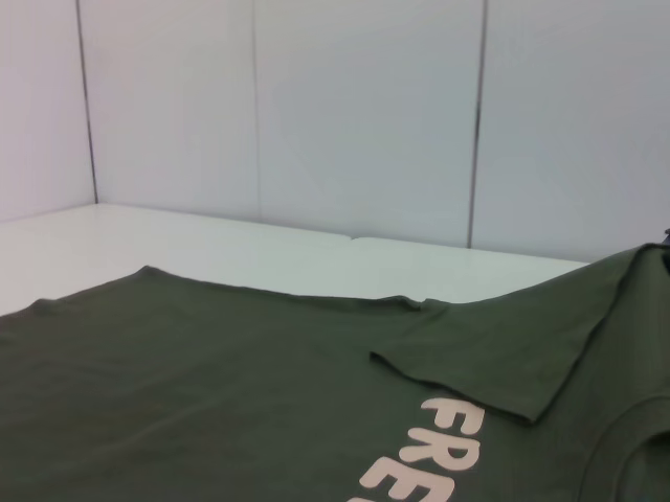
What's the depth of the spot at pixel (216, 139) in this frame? about 1.115 m
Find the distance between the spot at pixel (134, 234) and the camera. about 1.014 m
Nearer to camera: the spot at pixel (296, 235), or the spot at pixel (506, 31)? the spot at pixel (506, 31)
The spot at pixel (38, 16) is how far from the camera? about 1.080 m
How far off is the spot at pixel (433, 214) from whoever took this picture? about 0.962 m
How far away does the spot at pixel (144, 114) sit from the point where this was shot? about 1.170 m
